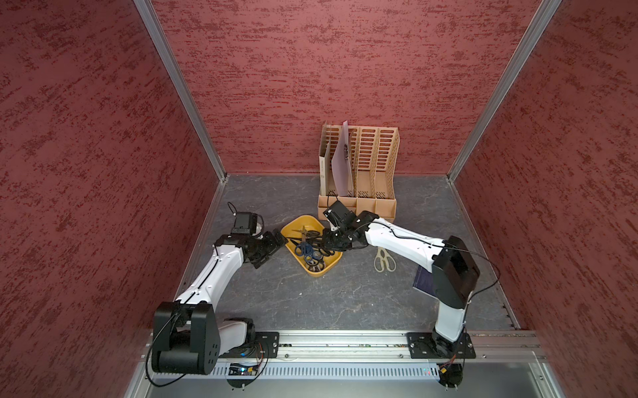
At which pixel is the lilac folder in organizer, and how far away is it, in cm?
(344, 183), 109.9 cm
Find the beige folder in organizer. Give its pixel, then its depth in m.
(323, 183), 0.963 m
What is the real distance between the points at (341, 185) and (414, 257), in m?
0.608
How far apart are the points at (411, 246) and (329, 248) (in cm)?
29.6
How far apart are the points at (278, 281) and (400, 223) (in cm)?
56.7
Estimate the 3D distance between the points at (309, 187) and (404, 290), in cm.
62.0
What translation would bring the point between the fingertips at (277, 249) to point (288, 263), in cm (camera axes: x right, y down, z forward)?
2.8, 6.6, 6.5
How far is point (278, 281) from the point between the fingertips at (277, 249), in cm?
12.3
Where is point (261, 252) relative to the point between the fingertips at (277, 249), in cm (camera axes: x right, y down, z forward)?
-2.5, -2.0, -12.7
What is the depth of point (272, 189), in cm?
117.5
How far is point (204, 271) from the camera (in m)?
0.508
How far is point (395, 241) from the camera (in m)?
0.553
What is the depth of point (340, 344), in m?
0.773
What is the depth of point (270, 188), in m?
1.183
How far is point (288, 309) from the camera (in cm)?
83.0
